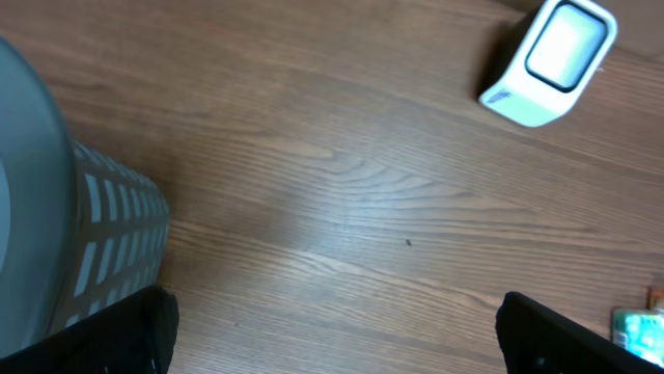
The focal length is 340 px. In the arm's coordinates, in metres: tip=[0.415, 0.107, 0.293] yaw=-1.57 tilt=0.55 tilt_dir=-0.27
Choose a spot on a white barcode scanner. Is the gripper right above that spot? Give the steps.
White barcode scanner: pixel (556, 46)
Going straight down, the gripper lands at: (289, 234)
Error right in the picture: about 0.282 m
Error up in the picture: about 0.211 m
Picture right, in the arm's axes = (cos(yaw), sin(yaw)) = (cos(-1.57), sin(-1.57)) = (0.001, -1.000)
Picture up, in the arm's axes = (-sin(yaw), cos(yaw)) = (1.000, 0.001)
Move = error right * picture right + error up * picture up = 0.282 * (0.001, -1.000) + 0.211 * (1.000, 0.001) = (0.211, -0.282) m
Goal = tip + move = (0.415, 0.107) + (0.211, -0.282) = (0.626, -0.175) m
Distance to move = sqrt(0.211^2 + (-0.282)^2) = 0.352 m
Lined up (within 0.02 m)? 0.352 >= 0.02, so no
